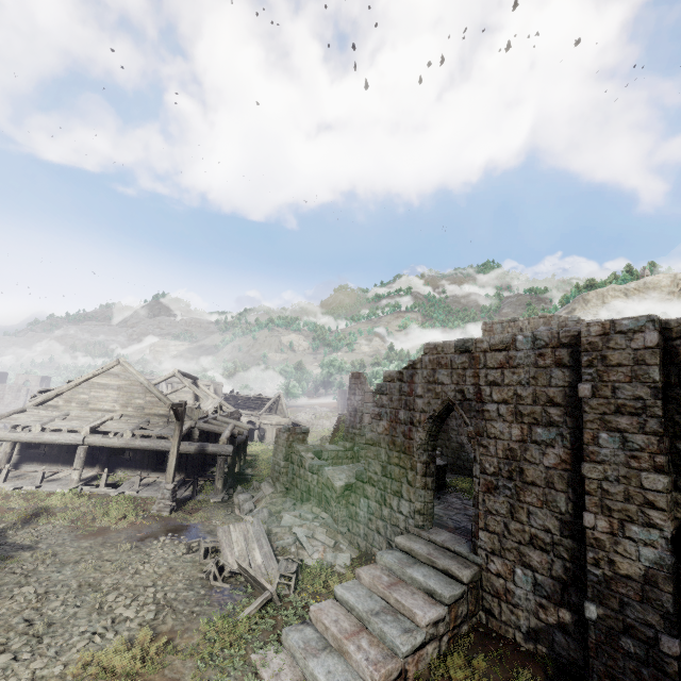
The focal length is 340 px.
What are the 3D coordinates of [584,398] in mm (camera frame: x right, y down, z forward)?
(5306, 1260, 7398)

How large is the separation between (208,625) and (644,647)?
28.2ft

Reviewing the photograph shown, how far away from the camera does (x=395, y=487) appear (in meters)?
11.5

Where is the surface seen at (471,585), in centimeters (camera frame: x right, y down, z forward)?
(331, 618, 859)

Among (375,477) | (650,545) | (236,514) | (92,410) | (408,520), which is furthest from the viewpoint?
(92,410)

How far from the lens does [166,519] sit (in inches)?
555

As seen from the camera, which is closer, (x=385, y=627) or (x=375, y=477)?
(x=385, y=627)

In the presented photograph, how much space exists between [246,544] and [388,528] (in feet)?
15.5

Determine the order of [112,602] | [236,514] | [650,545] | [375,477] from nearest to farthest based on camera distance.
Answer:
[650,545]
[112,602]
[375,477]
[236,514]

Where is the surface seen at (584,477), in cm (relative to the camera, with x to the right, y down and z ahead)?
(512, 287, 714)

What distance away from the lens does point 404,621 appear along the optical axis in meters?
7.69

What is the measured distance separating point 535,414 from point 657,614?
394 centimetres

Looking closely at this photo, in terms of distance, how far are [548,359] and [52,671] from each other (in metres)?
12.3

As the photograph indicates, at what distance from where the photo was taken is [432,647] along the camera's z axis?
7.52 metres

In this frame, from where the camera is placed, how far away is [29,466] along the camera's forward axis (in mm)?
17859

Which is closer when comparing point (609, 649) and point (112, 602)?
point (609, 649)

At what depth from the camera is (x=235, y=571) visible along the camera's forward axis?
416 inches

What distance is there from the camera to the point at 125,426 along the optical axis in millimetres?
17922

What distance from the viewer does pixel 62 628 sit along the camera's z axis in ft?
25.0

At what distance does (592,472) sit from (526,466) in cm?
156

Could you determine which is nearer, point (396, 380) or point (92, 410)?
point (396, 380)

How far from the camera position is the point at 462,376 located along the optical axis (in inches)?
404

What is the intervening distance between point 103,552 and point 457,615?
35.6 ft
